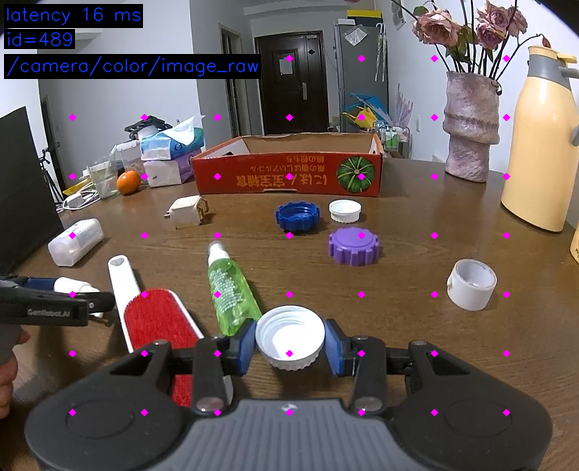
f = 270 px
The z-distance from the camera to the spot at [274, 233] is 12.9in.
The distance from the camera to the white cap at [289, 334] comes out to 5.2in.
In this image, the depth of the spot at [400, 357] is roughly 3.4in.
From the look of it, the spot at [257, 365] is 7.0in from the camera.
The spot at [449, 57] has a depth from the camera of 32.9in.
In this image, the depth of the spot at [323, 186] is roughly 16.2in.
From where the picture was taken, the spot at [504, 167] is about 24.8in away.
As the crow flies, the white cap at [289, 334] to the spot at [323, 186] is 12.7in.
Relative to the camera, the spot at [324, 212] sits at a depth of 14.4in.
